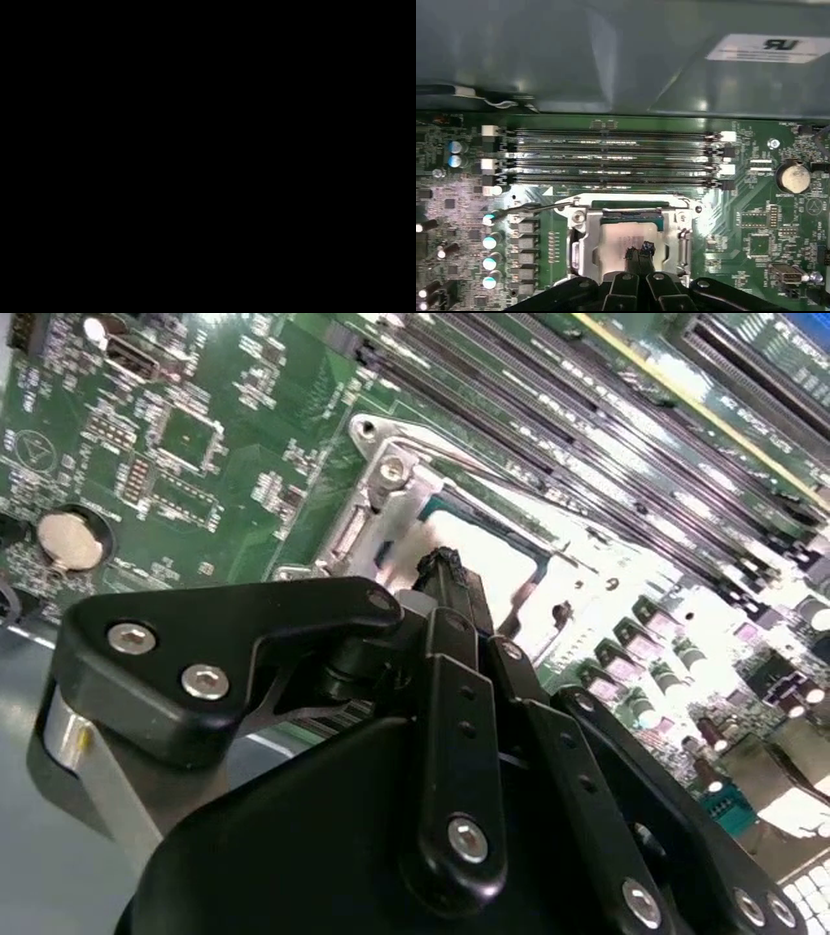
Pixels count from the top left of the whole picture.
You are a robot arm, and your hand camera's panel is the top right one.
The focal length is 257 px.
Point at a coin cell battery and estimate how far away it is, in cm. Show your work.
Pixel: (792, 177)
Edges: (777, 178), (811, 178)
Span in the image = 811 - 777 = 34 px
Actual span: about 2.3 cm
Distance from the camera = focal length * actual span / span in the image = 257 * 2.3 / 34 = 17.4 cm
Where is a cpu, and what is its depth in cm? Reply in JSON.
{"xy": [613, 234], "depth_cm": 16.9}
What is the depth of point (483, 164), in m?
0.155
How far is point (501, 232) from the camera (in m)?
0.175
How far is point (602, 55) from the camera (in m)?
0.079
